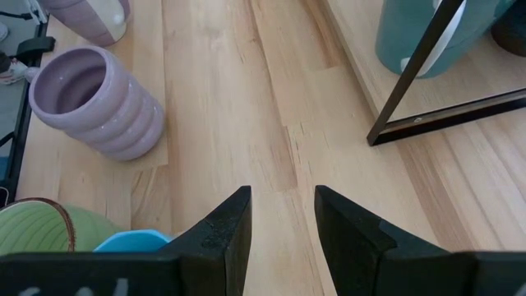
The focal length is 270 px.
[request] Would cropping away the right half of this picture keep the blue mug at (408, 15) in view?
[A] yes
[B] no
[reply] B
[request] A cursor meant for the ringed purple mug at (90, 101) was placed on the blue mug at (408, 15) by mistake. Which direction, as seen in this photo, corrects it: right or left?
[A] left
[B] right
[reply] A
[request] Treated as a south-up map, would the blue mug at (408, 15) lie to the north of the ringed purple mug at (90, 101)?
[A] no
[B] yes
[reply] A
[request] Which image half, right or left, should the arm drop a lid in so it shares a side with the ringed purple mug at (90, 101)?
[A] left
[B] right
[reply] A
